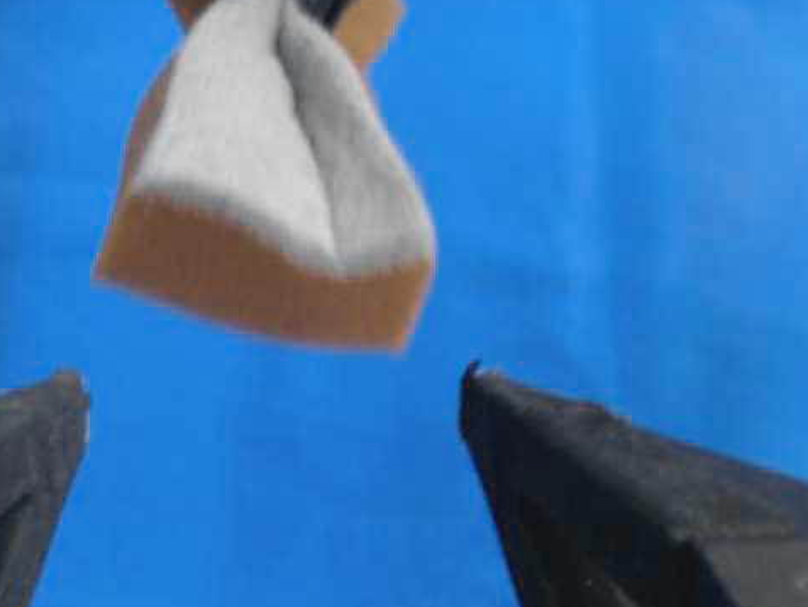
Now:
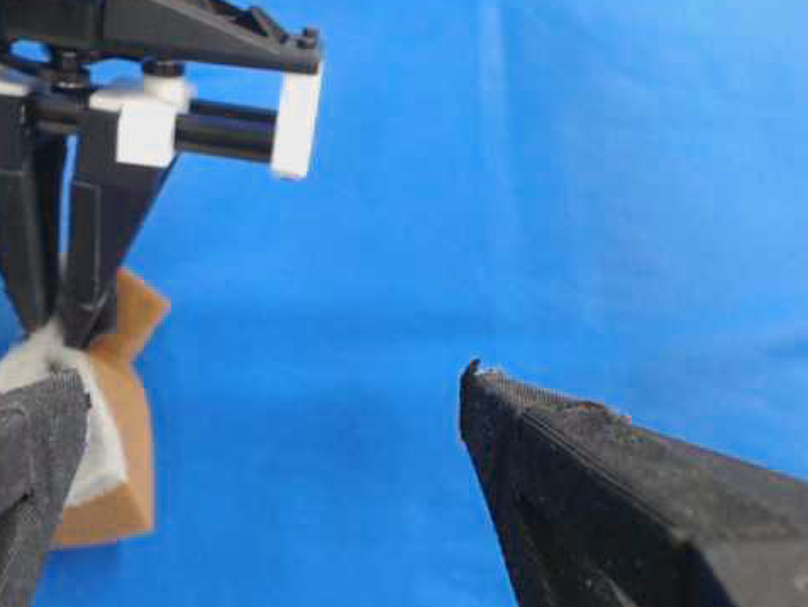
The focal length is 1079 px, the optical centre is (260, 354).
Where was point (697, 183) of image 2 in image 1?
[798, 127]
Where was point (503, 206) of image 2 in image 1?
[585, 145]
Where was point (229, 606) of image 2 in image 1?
[277, 586]
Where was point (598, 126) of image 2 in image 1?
[693, 55]
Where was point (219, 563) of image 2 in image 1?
[267, 539]
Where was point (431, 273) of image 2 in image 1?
[503, 221]
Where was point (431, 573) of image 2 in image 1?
[491, 559]
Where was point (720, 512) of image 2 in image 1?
on the gripper
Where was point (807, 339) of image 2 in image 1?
out of view
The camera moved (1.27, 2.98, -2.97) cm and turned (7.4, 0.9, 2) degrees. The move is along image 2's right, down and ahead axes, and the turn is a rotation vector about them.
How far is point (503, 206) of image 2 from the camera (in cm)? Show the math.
In image 1: (585, 145)
Lens distortion: small
With the camera's turn undone = (585, 145) rotated by (-7.4, -0.9, -2) degrees = (556, 277)
Shift in y = 277 - 206 = 71 px
Pixels from centre = 277 - 354 = -77 px
Depth = (focal length * move down - pixels from centre * move ahead) / shift = (1079 * 2.98 - (-77) * (-2.97)) / 71 = (3215.42 - 228.69) / 71 = 2986.73 / 71 = 42.1 cm
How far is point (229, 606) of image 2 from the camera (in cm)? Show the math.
In image 1: (277, 586)
Lens distortion: small
With the camera's turn undone = (277, 586) rotated by (-7.4, -0.9, -2) degrees = (271, 736)
Shift in y = 736 - 606 = 130 px
Pixels from centre = 736 - 354 = 382 px
Depth = (focal length * move down - pixels from centre * move ahead) / shift = (1079 * 2.98 - 382 * (-2.97)) / 130 = (3215.42 - (-1134.54)) / 130 = 4349.96 / 130 = 33.5 cm
